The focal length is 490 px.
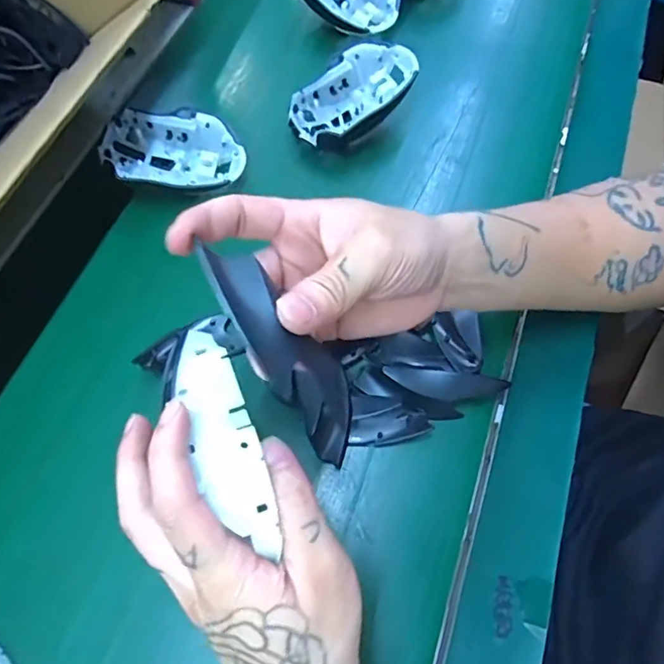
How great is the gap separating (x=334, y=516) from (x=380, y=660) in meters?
0.081

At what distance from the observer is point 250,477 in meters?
0.208

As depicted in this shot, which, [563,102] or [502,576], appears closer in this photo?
[502,576]

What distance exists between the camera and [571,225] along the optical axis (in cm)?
29.3

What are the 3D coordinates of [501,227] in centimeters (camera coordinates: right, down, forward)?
(9.3, -5.7, 27.1)

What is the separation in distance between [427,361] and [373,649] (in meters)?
0.178

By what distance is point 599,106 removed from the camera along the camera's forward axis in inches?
19.23

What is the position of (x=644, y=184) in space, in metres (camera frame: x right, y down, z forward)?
(0.195, -0.092, 0.309)

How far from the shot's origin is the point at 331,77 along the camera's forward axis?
431 millimetres

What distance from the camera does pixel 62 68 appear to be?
39.7 cm

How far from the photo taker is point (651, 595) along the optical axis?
0.304 meters

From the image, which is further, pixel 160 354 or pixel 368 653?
pixel 160 354

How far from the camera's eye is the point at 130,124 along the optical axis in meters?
0.413

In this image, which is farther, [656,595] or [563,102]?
[563,102]

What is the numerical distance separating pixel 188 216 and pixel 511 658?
0.288m

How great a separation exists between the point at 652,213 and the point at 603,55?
0.937ft

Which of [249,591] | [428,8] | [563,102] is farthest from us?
[428,8]

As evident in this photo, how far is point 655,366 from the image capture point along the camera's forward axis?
529 mm

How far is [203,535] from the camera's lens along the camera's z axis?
0.196 m

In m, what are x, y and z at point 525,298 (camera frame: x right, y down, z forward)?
(0.117, -0.020, 0.299)

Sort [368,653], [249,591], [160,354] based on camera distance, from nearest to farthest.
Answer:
[249,591], [368,653], [160,354]

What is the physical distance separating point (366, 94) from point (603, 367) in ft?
1.516

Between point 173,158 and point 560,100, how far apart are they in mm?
364
